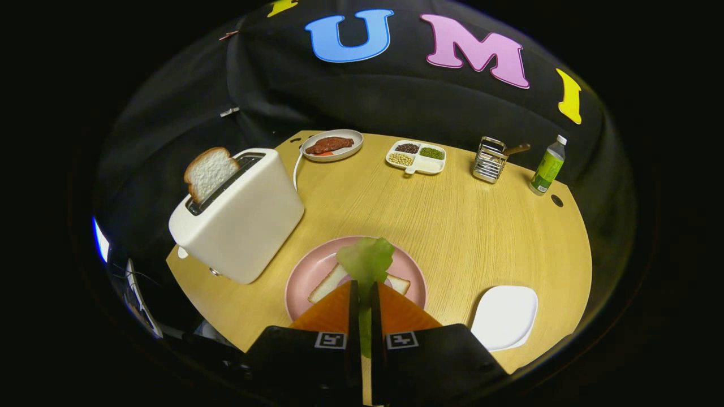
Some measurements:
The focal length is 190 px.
So how much further back is the white divided dish at x=416, y=156 than the pink plate at x=300, y=282, then? Use inches. Just the number.
9.1
Which one is more in the foreground, the grey dish at x=352, y=151 or the toaster at x=243, y=217?
toaster
How far back is the surface at x=323, y=86 relative to the surface at x=328, y=337, as seen by the camera? Use inches. Just the number.
18.8
Given the surface at x=500, y=194 and the surface at x=254, y=199, return the one closer to the camera.
surface at x=254, y=199
